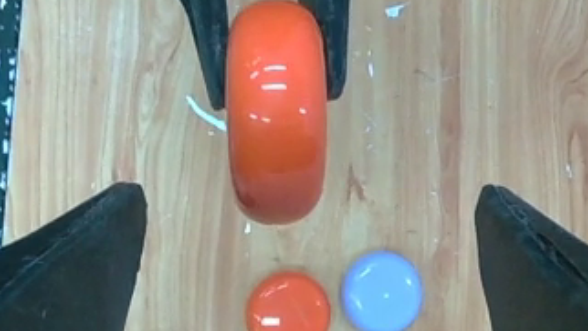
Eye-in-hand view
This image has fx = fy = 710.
The fingertips would draw level with the orange-red disc located at x=287, y=315 after a forward move of 9cm.
With respect to the gripper tips, the lateral displacement of the lavender disc located at x=382, y=293 is 3cm right.
For the fingertips to be even with the lavender disc located at x=382, y=293, the arm must advance 11cm.
